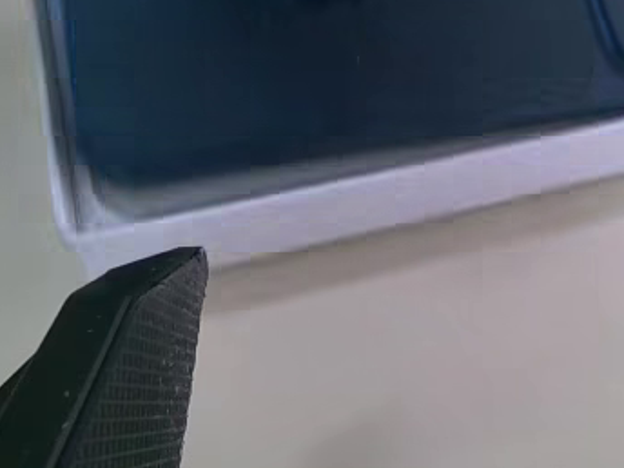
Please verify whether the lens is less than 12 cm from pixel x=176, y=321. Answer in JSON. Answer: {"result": true}
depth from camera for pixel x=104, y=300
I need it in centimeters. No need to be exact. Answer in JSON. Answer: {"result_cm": 8}
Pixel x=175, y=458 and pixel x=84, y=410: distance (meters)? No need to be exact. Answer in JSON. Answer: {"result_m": 0.03}
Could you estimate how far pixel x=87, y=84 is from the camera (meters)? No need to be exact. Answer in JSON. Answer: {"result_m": 0.16}
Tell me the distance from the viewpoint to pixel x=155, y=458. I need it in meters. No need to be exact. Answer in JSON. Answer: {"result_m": 0.08}
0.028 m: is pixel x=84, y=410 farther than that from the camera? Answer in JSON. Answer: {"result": true}
